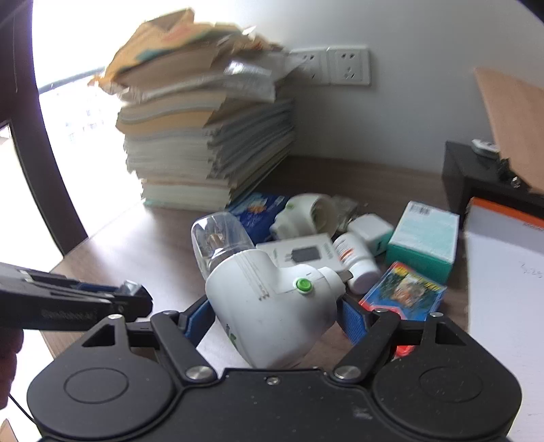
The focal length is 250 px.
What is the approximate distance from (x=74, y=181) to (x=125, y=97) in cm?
37.1

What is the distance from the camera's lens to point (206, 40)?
0.860 ft

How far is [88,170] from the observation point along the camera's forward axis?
1.777 ft

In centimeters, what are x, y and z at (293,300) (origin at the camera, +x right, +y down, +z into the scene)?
(0.8, 2.6, 10.4)

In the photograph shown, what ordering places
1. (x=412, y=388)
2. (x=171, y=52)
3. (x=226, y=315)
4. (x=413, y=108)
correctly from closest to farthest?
(x=412, y=388) → (x=226, y=315) → (x=171, y=52) → (x=413, y=108)

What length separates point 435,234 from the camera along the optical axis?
0.227m

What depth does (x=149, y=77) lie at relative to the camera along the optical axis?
0.868 ft

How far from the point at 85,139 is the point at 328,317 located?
2.486ft

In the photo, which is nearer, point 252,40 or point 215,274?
point 215,274

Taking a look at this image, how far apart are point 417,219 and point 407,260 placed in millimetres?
60

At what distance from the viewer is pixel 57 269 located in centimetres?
30.4

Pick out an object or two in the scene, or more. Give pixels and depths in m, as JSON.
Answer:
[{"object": "white plug-in vaporizer", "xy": [272, 306], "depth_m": 0.100}]

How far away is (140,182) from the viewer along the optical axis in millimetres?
415

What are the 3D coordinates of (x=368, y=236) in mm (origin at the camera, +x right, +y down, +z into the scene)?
(95, -2, 245)

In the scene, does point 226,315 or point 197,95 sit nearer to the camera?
point 226,315

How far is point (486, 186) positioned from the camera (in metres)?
0.225

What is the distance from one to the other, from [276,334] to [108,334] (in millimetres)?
65

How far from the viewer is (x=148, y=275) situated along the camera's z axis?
27.2cm
